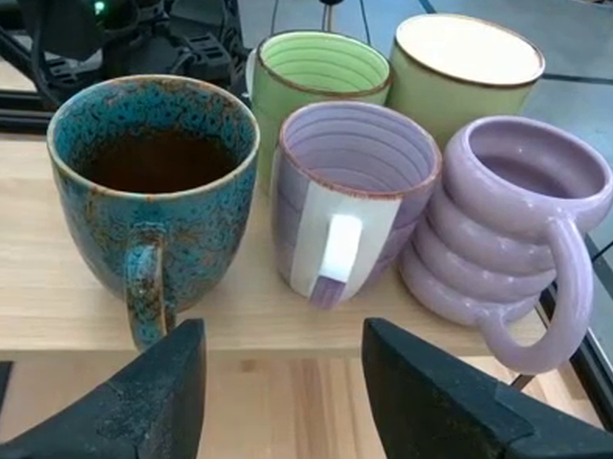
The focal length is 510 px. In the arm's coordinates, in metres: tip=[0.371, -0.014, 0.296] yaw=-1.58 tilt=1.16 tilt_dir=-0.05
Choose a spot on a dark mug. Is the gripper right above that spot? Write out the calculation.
Dark mug: at (154, 133)
Where the gripper would land: below the image
Offset right in the image: about -0.057 m
Offset up in the image: about 0.178 m
Image right, in the arm's axes = (cos(yaw), sin(yaw)) = (cos(-1.58), sin(-1.58)) = (-0.009, -1.000)
Image up, in the arm's axes = (-sin(yaw), cos(yaw)) = (1.000, -0.009)
Move = offset right * image right + offset up * image up = -0.057 * (-0.009, -1.000) + 0.178 * (1.000, -0.009) = (0.179, 0.055) m
Goal = tip + move = (0.371, -0.014) + (0.179, 0.055) = (0.550, 0.041) m
Length of the move = sqrt(0.179^2 + 0.055^2) = 0.187 m
Lined up (within 0.02 m)? 0.187 >= 0.02, so no
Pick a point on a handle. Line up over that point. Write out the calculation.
Handle: at (150, 311)
Where the gripper would land: below the image
Offset right in the image: about -0.043 m
Offset up in the image: about 0.061 m
Image right, in the arm's axes = (cos(yaw), sin(yaw)) = (cos(-1.58), sin(-1.58)) = (-0.009, -1.000)
Image up, in the arm's axes = (-sin(yaw), cos(yaw)) = (1.000, -0.009)
Move = offset right * image right + offset up * image up = -0.043 * (-0.009, -1.000) + 0.061 * (1.000, -0.009) = (0.061, 0.042) m
Goal = tip + move = (0.371, -0.014) + (0.061, 0.042) = (0.432, 0.028) m
Length of the move = sqrt(0.061^2 + 0.042^2) = 0.074 m
Already lined up (within 0.02 m)? 0.074 >= 0.02, so no
